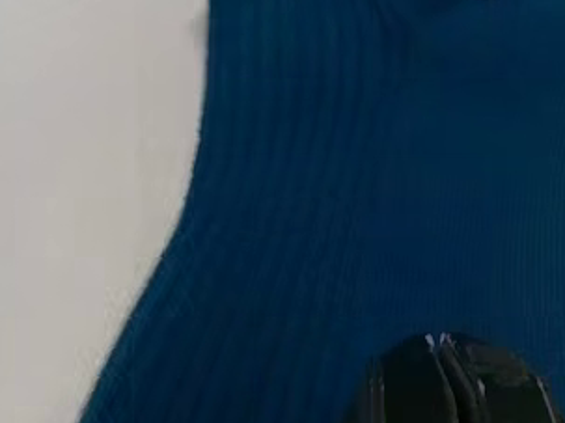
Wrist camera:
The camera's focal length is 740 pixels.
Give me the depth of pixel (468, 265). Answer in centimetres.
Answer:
11.3 cm
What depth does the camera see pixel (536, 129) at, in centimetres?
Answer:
13.2 cm
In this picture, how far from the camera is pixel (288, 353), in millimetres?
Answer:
102 mm
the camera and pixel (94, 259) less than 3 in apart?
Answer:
No
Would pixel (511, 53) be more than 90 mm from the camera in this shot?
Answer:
Yes
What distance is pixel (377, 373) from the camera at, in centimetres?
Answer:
7.6 cm
